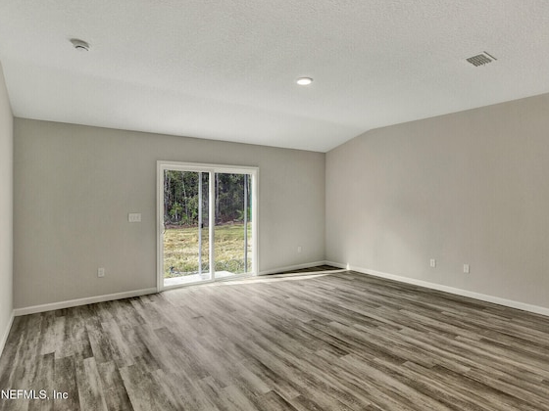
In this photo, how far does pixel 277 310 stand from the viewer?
412 cm

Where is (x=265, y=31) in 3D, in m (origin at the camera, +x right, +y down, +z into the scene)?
(-0.07, -1.40, 2.53)

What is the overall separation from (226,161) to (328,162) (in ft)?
7.99

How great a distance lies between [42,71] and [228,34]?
204 centimetres

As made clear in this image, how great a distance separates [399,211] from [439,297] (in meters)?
1.58

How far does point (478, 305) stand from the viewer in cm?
429

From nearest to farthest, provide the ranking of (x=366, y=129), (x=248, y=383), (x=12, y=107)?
1. (x=248, y=383)
2. (x=12, y=107)
3. (x=366, y=129)

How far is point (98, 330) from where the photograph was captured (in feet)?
11.5

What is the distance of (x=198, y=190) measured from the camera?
544 cm

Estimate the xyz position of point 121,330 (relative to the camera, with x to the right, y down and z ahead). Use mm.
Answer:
(-1700, 1385, 3510)

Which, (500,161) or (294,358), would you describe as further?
(500,161)

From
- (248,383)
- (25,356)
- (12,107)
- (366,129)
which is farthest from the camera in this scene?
(366,129)

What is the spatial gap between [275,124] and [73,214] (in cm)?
326

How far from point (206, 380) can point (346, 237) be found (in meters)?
4.60

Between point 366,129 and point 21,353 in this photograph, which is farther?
point 366,129

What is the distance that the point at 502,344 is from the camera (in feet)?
10.2

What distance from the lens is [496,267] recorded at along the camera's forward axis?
4.39 meters

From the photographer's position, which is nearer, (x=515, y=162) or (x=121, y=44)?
(x=121, y=44)

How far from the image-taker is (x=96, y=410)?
7.07ft

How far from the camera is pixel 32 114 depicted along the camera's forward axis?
399cm

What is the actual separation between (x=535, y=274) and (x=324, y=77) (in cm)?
366

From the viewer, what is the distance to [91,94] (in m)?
3.65

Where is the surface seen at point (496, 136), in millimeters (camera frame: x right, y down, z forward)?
(3078, -959, 4362)
